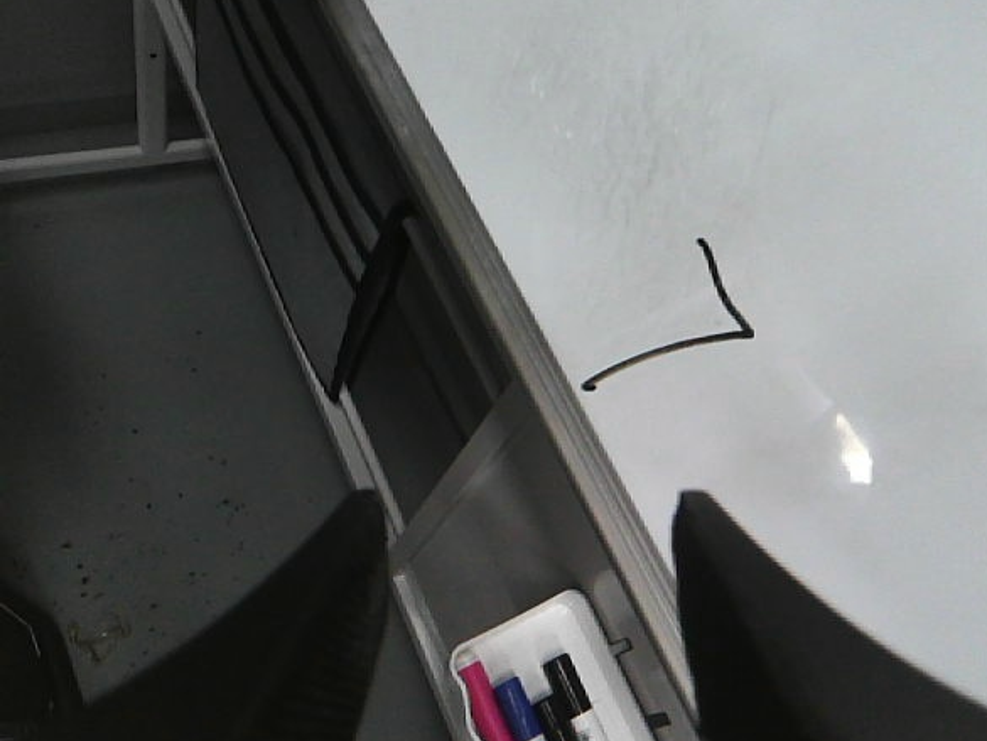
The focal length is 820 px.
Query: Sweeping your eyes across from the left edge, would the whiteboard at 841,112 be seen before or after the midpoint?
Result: after
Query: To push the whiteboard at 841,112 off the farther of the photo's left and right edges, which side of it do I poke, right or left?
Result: right
